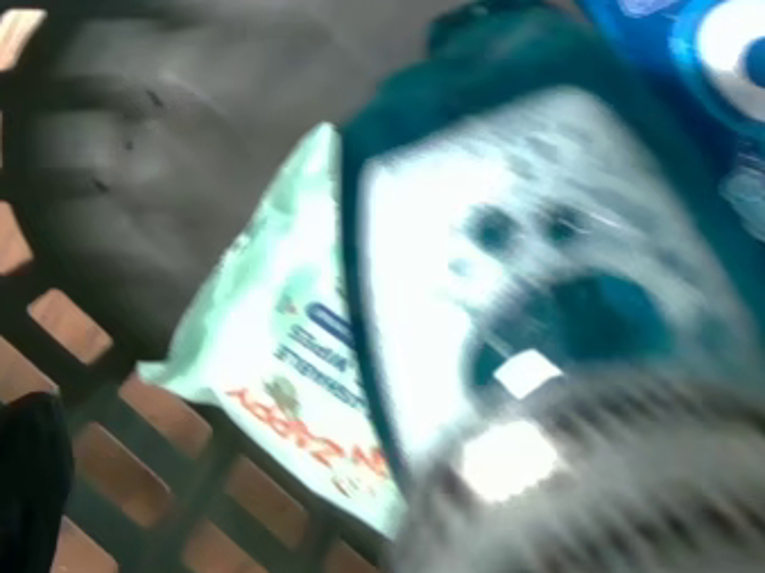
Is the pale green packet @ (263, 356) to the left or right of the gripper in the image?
left
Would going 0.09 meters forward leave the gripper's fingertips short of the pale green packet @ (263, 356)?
No.
